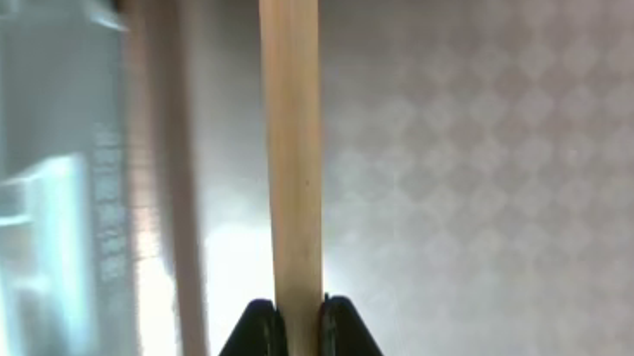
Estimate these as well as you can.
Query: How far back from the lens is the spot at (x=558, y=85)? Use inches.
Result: Around 8.4 in.
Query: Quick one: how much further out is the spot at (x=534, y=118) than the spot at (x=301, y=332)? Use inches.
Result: Roughly 4.9 in farther from the camera.
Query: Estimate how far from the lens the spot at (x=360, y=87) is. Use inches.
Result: 8.0 in or so.
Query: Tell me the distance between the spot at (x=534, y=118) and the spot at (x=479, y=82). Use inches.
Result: I get 1.0 in.
